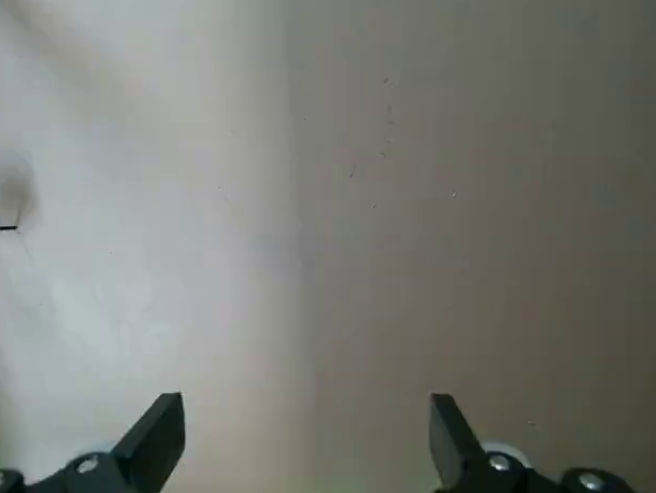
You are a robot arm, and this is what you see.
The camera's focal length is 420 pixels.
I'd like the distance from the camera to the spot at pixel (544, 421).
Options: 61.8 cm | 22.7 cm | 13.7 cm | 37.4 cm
61.8 cm
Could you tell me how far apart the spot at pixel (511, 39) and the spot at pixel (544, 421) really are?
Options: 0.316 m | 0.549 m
0.549 m
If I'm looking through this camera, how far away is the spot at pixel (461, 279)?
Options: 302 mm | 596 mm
596 mm
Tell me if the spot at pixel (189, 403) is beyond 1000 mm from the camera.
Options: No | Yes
No
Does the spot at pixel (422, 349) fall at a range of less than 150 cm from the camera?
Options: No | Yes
Yes
